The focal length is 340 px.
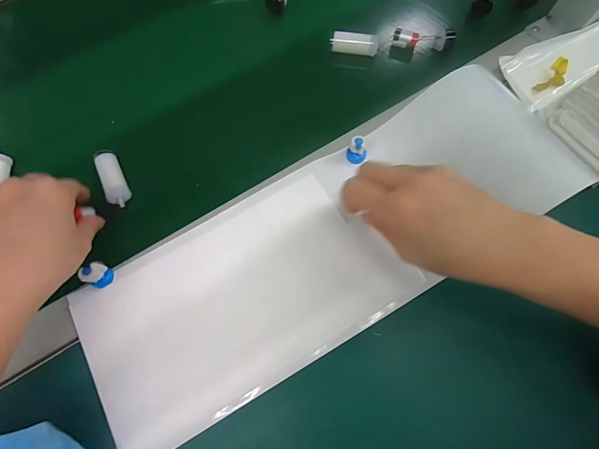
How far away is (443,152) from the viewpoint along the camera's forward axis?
31.7 centimetres

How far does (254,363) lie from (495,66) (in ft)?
1.211

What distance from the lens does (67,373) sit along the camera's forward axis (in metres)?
0.274

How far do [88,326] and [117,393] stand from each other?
0.201 ft

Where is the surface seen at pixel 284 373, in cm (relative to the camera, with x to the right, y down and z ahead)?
(-1.2, 11.7, 27.0)

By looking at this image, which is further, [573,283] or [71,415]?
[71,415]

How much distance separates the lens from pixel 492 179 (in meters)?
0.295

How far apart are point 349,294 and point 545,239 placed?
14.0 centimetres

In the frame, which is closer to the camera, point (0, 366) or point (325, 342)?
point (0, 366)

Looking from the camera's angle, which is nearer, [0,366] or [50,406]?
[0,366]

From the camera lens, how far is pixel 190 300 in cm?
29.0

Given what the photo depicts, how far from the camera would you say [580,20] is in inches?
13.83

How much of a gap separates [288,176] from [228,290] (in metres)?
0.116

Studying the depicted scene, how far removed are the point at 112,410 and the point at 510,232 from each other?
12.21 inches

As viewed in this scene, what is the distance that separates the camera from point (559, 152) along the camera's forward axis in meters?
0.275

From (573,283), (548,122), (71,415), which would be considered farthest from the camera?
(548,122)

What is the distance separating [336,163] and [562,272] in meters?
0.194

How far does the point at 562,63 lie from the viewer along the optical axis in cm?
33.9

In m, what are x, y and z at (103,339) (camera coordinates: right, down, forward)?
(-0.161, 0.095, 0.282)

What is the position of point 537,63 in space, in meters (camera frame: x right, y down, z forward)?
(0.240, -0.163, 0.348)

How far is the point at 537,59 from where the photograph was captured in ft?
1.146

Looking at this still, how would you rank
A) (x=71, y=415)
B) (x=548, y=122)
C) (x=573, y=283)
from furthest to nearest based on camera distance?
(x=548, y=122) > (x=71, y=415) > (x=573, y=283)

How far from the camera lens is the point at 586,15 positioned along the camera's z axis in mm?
346
